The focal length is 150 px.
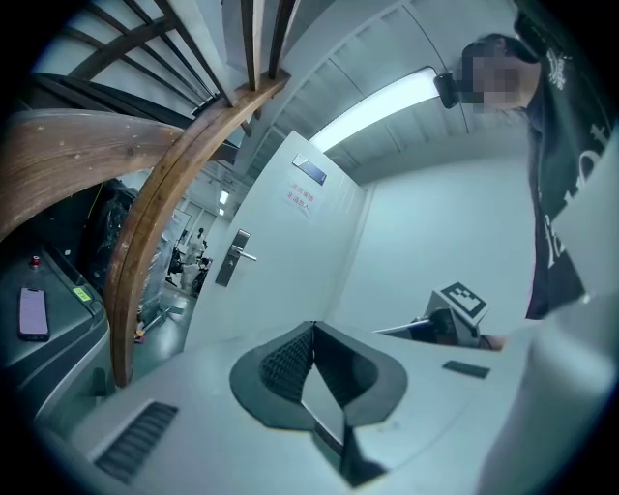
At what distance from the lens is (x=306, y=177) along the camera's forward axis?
1.04 meters

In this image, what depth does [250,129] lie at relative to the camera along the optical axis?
1413 mm

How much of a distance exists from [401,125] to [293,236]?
152.1 cm

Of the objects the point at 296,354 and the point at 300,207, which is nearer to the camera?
the point at 296,354

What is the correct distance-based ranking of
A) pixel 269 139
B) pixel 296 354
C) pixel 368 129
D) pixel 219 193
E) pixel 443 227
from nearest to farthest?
pixel 296 354
pixel 443 227
pixel 368 129
pixel 269 139
pixel 219 193

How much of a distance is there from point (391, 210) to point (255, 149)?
6.335 ft

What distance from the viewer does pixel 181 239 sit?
3793 mm

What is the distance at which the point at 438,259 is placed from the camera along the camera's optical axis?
72.1 cm

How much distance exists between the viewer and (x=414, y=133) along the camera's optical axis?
1.05 m

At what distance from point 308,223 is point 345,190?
512mm

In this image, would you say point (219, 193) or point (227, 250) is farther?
point (219, 193)

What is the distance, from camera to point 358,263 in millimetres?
1144

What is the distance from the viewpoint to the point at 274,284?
930 millimetres

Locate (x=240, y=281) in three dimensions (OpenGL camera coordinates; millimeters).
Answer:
(-430, -202, -822)

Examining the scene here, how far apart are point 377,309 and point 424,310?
0.962 feet

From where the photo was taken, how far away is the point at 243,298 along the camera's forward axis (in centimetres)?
82.7

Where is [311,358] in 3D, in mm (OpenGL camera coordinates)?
(0, -85, -97)

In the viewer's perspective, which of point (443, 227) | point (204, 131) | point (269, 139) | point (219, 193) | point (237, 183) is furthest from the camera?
point (219, 193)

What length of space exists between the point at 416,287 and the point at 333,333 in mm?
939

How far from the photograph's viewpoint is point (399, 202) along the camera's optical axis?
1068 mm

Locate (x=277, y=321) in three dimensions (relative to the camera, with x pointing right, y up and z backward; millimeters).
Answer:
(-238, -506, -936)

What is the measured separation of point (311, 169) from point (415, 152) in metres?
1.09

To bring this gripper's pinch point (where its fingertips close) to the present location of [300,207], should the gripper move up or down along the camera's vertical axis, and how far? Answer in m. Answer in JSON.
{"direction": "up", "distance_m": 0.348}

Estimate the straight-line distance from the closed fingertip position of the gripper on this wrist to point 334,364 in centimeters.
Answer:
3.8

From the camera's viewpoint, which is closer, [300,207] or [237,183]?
[300,207]

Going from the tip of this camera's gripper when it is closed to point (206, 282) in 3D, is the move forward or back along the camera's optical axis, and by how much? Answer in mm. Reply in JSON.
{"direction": "forward", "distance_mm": 611}

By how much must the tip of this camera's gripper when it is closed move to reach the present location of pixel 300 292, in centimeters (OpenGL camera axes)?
(-8.8, -26.4, -91.6)
